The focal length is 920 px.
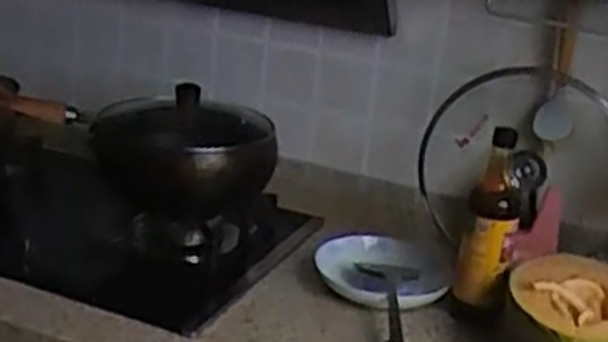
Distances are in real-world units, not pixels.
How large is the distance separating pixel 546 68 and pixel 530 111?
0.244ft

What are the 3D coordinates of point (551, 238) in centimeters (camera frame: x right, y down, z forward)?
(38.2, 10.4, 144.7)

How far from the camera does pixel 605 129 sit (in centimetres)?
141.0

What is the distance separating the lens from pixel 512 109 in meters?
1.466

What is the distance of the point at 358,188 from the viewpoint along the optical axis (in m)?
1.553

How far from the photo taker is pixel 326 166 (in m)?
1.582

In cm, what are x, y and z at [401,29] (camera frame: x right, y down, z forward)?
(16.3, -23.5, 153.3)

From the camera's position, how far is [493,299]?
1280 mm

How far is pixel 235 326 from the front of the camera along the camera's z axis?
1.201m

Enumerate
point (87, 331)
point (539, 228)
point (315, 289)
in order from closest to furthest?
point (87, 331), point (315, 289), point (539, 228)

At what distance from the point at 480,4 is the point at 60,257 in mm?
753

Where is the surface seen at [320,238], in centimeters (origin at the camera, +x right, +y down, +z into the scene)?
(2.5, 10.7, 147.2)

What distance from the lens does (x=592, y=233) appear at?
144.1 cm

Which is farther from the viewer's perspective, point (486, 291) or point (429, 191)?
point (429, 191)

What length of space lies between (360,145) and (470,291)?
0.377 m

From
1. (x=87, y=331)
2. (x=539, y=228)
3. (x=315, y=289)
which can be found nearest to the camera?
(x=87, y=331)

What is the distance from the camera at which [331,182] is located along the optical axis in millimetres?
1562

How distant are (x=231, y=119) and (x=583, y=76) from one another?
1.755 ft

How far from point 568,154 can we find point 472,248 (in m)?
0.278

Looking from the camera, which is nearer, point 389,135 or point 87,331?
point 87,331

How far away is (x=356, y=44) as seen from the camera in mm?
1553

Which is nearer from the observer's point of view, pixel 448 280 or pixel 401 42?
pixel 448 280

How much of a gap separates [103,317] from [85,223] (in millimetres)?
244
